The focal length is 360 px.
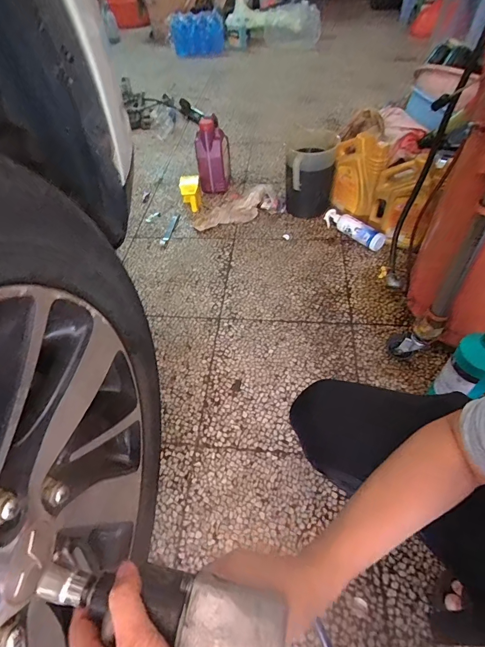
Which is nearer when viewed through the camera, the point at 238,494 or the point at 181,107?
the point at 238,494

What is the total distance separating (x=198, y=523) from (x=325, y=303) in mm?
681

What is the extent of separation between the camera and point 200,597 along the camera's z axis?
273mm

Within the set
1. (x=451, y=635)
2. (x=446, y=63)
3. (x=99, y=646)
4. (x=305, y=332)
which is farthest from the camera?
(x=446, y=63)

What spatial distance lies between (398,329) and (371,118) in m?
0.755

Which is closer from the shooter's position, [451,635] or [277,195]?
[451,635]

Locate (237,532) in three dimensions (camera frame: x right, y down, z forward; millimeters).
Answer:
(-10, 418, 715)

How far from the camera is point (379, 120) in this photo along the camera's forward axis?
4.068 ft

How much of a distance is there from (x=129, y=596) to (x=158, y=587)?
3.7cm

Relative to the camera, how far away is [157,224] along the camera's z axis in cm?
137.3

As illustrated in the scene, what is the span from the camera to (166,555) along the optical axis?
0.700 meters

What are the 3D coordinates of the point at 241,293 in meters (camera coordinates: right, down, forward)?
(-0.002, -0.095, 1.123)

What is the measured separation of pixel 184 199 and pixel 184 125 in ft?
2.496

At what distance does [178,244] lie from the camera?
129.8 centimetres

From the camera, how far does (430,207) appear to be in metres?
1.035

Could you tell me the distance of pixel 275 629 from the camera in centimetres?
26.8

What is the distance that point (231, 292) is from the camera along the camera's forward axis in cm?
112.9

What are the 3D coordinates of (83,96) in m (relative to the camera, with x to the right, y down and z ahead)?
(-0.167, -0.239, 0.377)

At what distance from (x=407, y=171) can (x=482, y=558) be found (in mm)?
992

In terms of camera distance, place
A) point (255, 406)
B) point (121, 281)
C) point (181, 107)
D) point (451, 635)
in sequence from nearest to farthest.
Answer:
point (121, 281)
point (451, 635)
point (255, 406)
point (181, 107)

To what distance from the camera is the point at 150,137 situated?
5.785 ft

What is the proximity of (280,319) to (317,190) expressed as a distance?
518 millimetres

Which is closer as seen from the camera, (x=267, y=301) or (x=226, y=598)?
(x=226, y=598)
